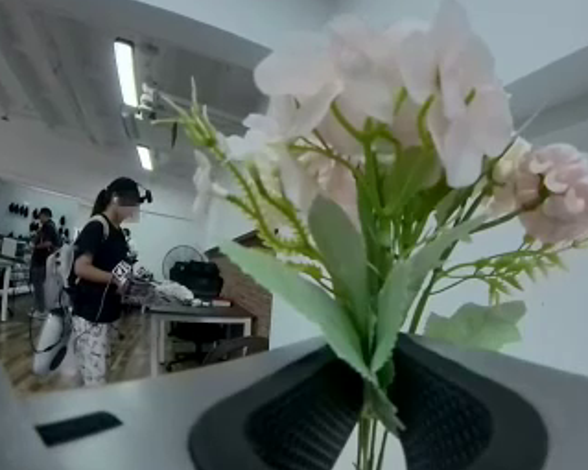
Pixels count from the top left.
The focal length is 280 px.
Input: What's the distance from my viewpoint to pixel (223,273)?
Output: 381.4 cm
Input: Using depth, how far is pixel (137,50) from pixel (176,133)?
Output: 166.9 cm
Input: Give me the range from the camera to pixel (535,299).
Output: 44.2 cm
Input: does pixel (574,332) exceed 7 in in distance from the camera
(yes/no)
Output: yes
